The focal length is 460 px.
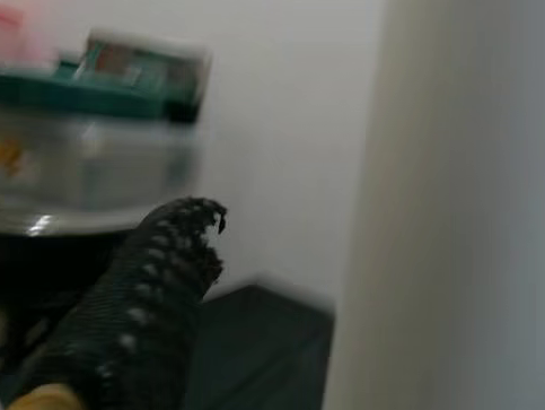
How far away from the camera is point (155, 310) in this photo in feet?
0.231

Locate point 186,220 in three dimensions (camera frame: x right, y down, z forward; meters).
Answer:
(-0.016, 0.003, 0.088)

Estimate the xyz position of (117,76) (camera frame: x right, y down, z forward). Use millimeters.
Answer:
(-296, -248, 891)

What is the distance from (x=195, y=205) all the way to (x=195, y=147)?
736 mm

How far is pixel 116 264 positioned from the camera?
0.251 ft

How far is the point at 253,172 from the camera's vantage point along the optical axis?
823mm

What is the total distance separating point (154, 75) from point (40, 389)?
0.866 metres

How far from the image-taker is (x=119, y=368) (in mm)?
68

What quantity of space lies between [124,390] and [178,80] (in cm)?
83.7

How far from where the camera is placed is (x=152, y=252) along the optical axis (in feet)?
0.255

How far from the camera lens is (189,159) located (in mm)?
800

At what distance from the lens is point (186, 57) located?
0.853m

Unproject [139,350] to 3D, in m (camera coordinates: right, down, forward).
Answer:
(-0.019, 0.021, 0.069)

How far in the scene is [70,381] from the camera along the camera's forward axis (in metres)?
0.066

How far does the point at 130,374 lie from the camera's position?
2.70 inches

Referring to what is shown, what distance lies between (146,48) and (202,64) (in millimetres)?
128
